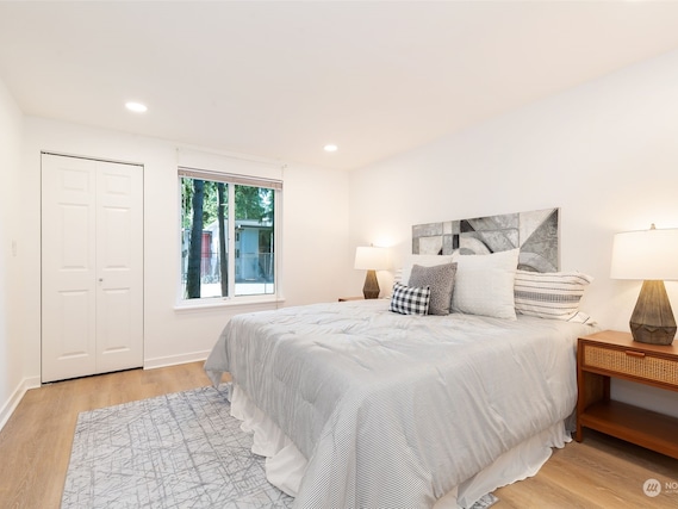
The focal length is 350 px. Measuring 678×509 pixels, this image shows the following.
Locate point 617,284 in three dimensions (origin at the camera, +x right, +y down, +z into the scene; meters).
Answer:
(1.83, 0.20, 2.22)

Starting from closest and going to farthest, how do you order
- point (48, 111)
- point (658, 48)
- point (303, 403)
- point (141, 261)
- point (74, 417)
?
point (303, 403), point (658, 48), point (74, 417), point (48, 111), point (141, 261)

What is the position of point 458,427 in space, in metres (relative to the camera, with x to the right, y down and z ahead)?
(0.50, 0.72, 1.42)

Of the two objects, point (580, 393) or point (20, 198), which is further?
point (20, 198)

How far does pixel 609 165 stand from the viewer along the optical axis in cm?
227

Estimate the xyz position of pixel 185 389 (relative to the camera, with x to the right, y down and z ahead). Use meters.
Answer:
(-1.30, 1.14, 2.99)

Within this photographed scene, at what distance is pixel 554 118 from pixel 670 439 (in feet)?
7.03

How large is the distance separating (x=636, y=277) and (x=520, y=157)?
1340mm

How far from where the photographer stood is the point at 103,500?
1.63 metres

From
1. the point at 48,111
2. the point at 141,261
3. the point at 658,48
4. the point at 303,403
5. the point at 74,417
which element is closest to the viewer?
the point at 303,403

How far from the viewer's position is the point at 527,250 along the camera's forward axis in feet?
8.84

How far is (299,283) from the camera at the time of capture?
14.7 feet

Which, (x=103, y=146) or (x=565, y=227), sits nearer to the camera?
(x=565, y=227)

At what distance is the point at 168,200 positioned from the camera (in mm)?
3676

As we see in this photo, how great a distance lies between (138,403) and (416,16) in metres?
3.17

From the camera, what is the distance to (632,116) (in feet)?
7.11

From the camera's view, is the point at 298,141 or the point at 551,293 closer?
the point at 551,293

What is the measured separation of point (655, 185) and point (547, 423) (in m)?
1.59

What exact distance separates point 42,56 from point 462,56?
255 centimetres

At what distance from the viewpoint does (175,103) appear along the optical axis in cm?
277

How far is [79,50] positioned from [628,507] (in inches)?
146

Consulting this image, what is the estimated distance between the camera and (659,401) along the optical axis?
206 centimetres

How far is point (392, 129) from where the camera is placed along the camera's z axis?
327cm
